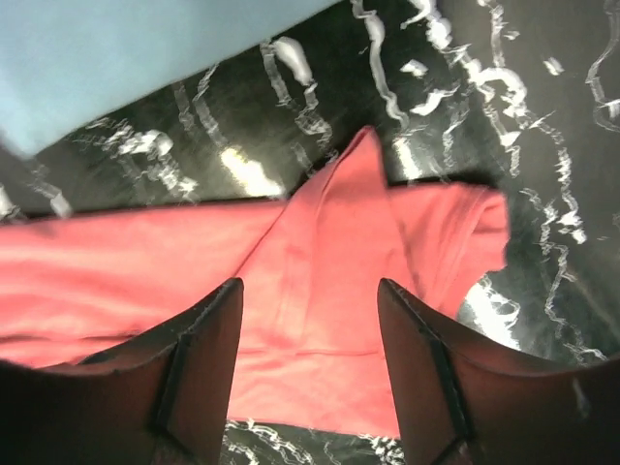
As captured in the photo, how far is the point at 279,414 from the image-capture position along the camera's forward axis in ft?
1.148

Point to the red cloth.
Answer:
(320, 291)

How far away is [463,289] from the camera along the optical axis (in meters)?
0.268

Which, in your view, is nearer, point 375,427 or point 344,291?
point 344,291

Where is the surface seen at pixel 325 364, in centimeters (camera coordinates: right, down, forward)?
(1.0, 10.6, 31.2)

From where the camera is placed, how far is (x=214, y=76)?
208 millimetres

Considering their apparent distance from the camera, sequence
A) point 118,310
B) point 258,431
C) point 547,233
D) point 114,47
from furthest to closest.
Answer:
point 258,431, point 118,310, point 547,233, point 114,47

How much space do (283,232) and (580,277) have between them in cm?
20.6

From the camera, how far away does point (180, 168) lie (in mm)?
241

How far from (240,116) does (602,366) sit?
0.693 ft

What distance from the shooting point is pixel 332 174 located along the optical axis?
0.747 ft

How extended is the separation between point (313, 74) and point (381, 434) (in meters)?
0.295

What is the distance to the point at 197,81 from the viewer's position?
211mm

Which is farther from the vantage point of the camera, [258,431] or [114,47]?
[258,431]

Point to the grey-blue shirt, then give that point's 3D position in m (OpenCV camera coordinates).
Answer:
(116, 48), at (-0.089, -0.085, 0.170)

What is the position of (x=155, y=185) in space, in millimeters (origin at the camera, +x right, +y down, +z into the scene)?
(-105, -34, 250)

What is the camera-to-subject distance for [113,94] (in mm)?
187

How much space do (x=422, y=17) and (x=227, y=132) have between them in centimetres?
12.1

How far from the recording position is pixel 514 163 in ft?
0.717
